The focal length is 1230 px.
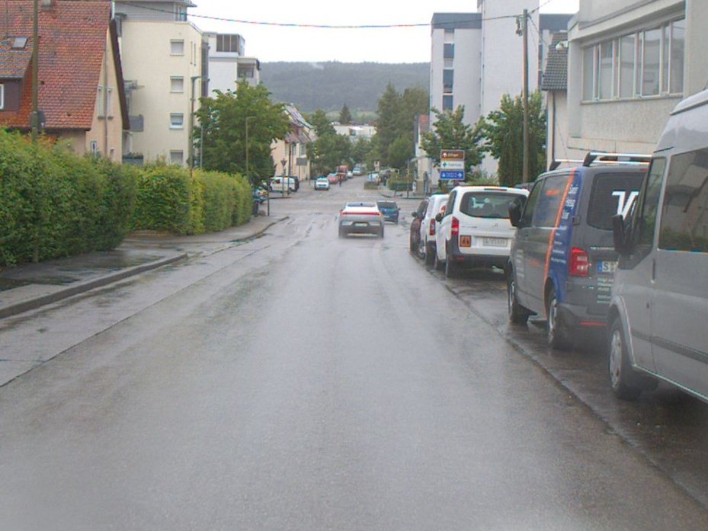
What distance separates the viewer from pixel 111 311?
17.3 metres

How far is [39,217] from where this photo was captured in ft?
77.9

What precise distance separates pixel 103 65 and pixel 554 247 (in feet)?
130

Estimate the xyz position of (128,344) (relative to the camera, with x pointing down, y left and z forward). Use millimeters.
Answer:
(782, 2347, 12822)

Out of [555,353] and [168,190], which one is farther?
[168,190]

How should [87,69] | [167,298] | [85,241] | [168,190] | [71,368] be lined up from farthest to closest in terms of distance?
[87,69]
[168,190]
[85,241]
[167,298]
[71,368]

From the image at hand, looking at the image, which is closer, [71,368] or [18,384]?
[18,384]

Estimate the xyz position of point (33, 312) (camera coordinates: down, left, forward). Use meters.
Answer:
(0.61, 4.39, 16.86)

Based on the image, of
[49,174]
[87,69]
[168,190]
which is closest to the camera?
[49,174]

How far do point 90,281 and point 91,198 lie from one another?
22.9ft

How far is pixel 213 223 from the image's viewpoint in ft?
177

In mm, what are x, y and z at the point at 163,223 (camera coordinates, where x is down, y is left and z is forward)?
(-1527, 7286, 46881)

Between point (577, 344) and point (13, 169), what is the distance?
12.0 m

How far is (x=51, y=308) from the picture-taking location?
1777 centimetres

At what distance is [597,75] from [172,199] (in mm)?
16599

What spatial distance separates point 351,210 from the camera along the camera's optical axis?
5308 cm

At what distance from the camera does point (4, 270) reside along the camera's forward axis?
72.3 ft

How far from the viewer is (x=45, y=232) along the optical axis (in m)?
24.5

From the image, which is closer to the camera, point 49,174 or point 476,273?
point 49,174

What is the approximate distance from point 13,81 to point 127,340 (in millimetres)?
37568

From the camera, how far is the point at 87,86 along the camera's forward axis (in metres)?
49.6

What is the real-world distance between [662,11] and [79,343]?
22301 mm

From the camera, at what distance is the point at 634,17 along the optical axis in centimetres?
3348
